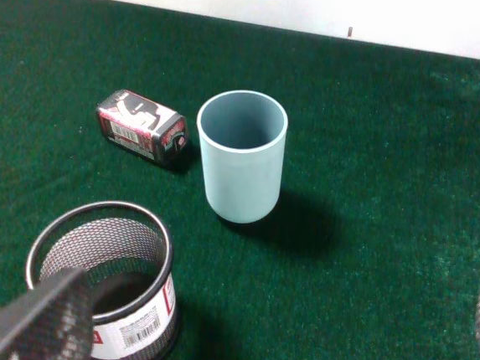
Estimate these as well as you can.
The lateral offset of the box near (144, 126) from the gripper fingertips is 11.9 cm to the left.
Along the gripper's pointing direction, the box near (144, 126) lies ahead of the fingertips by 36.0 cm.
